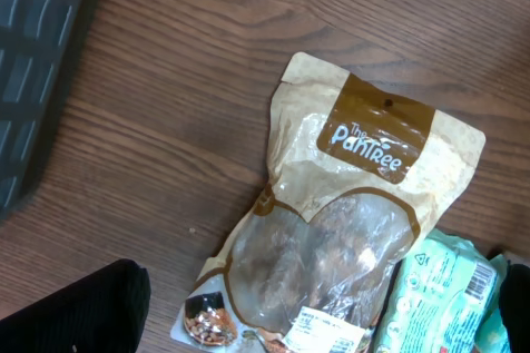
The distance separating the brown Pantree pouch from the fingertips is 16.4 centimeters.
